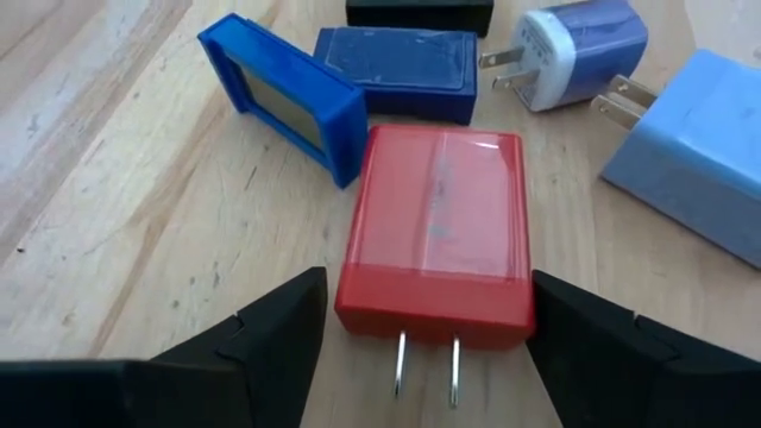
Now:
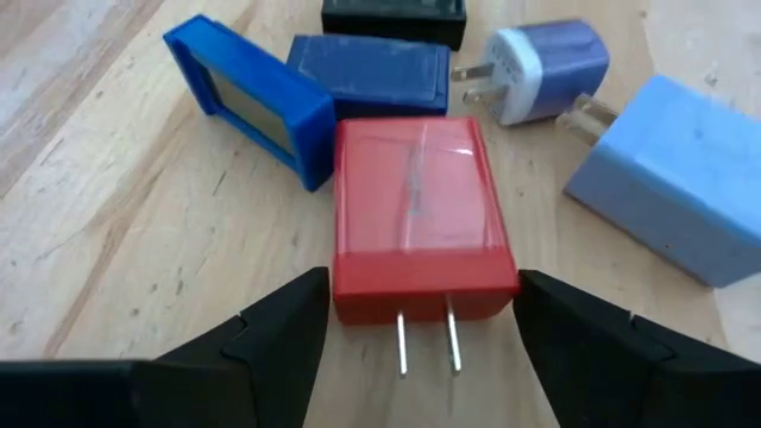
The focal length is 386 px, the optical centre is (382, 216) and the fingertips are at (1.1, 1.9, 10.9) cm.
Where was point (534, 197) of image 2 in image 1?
[568, 184]
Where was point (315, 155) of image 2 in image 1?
[345, 150]
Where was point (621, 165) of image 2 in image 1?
[663, 149]
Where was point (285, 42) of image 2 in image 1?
[311, 35]
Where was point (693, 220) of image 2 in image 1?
[745, 202]
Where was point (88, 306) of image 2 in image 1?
[131, 298]
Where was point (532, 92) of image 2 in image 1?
[564, 75]
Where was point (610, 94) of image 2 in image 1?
[648, 73]
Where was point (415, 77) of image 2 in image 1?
[442, 66]
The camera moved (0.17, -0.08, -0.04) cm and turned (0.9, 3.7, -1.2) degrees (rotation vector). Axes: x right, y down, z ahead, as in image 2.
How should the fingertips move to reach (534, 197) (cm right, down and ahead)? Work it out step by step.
In image 1: (568, 184)
Lens distortion: small
Corrected for the turn = (568, 184) rotated by (-0.9, -3.7, 1.2) degrees = (539, 194)
Disparity in x = 539 − 534 = 5 px, too small to triangulate
Depth by eye ≈ 13.4 cm
Right of the camera = (x − centre x) × depth / focal length = (534 − 382) × 13.4 / 386 = 5.3 cm
Down from the camera = (y − centre y) × depth / focal length = (197 − 216) × 13.4 / 386 = -0.7 cm
Offset = (right, down, depth) − fingertips = (5.3, -0.7, 13.4) − (1.1, 1.9, 10.9) = (4.2, -2.6, 2.5) cm
Between the fingers? no
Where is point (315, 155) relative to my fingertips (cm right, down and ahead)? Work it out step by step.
In image 1: (345, 150)
Lens distortion: small
Corrected for the turn = (345, 150) rotated by (-0.9, -3.7, 1.2) degrees = (321, 155)
Disparity in x = 321 − 315 = 6 px, too small to triangulate
Depth by eye ≈ 11.9 cm
Right of the camera = (x − centre x) × depth / focal length = (315 − 382) × 11.9 / 386 = -2.1 cm
Down from the camera = (y − centre y) × depth / focal length = (155 − 216) × 11.9 / 386 = -1.9 cm
Offset = (right, down, depth) − fingertips = (-2.1, -1.9, 11.9) − (1.1, 1.9, 10.9) = (-3.2, -3.8, 1.0) cm
Between the fingers? no
